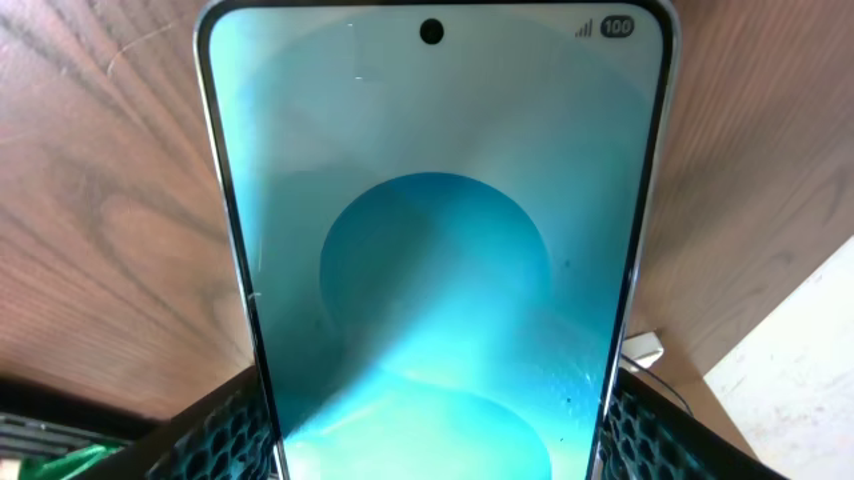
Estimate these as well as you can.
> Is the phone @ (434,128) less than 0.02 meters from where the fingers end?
nope
